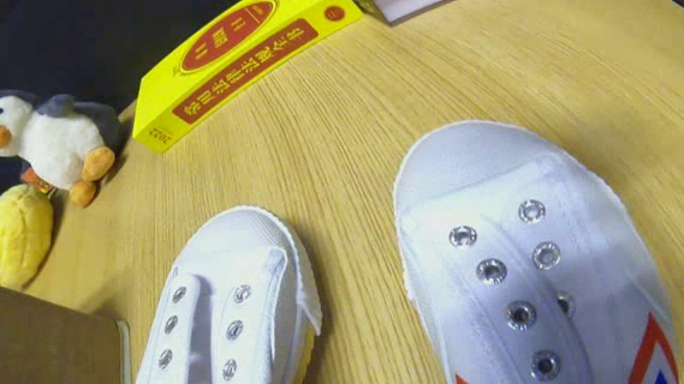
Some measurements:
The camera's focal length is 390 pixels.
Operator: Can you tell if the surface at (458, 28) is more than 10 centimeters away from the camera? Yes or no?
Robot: Yes
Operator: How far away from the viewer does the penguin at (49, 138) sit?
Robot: The penguin at (49, 138) lies at roughly 39.7 centimeters from the camera.
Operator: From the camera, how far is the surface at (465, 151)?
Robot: The image puts the surface at (465, 151) at a depth of 14.6 centimeters.
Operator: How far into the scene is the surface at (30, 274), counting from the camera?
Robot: The surface at (30, 274) lies at roughly 43.4 centimeters from the camera.
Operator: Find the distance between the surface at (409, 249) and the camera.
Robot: The surface at (409, 249) appears at a camera distance of 13.5 centimeters.
